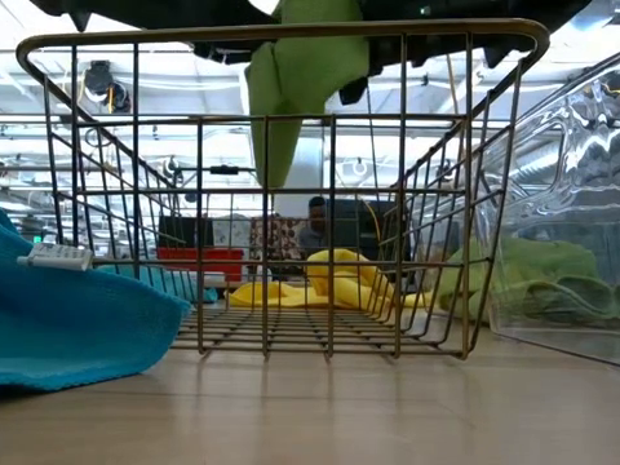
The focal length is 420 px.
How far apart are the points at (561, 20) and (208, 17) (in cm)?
30.3
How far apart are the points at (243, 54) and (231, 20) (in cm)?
7.6
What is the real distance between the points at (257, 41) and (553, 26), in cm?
26.2
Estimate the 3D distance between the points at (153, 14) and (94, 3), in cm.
5.6
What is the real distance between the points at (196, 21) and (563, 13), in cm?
30.8
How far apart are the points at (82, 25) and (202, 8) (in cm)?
14.6
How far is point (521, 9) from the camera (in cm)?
37.3
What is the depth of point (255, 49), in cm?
38.3
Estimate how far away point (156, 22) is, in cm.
39.6
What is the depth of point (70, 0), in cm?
38.3
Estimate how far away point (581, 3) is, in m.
0.351
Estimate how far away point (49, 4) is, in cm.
41.2
